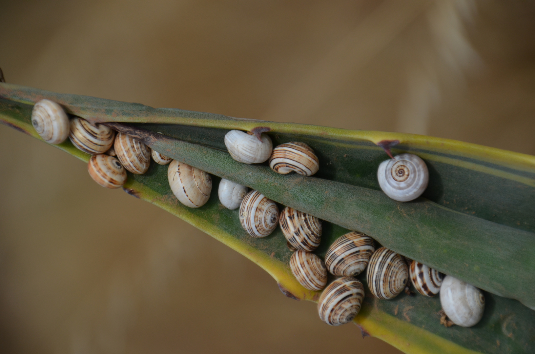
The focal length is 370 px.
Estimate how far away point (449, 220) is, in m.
0.097
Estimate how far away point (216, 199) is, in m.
0.135
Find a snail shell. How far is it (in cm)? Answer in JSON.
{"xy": [387, 274], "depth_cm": 11.1}
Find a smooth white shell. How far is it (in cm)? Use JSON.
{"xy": [462, 301], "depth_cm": 10.1}
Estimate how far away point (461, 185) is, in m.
0.099
